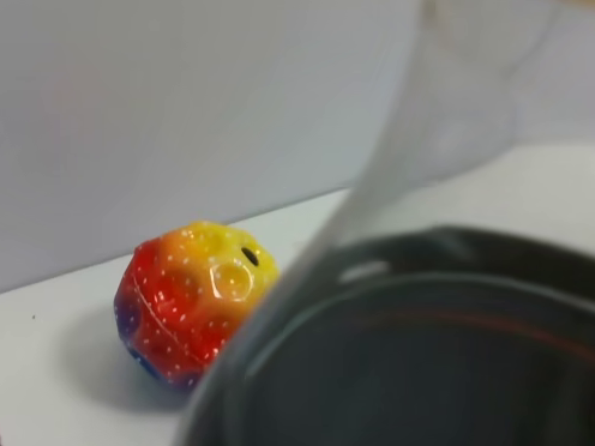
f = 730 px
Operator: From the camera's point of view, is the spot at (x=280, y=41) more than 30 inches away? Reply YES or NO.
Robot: NO.
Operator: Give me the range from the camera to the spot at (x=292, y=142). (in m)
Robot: 0.385 metres.
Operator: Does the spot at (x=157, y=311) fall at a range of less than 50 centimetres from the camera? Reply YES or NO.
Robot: YES.
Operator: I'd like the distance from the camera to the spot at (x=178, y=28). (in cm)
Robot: 31.7 centimetres.
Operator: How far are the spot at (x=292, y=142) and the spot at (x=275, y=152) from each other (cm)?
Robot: 1.1 centimetres.
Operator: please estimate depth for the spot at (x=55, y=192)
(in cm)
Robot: 32.8 centimetres.
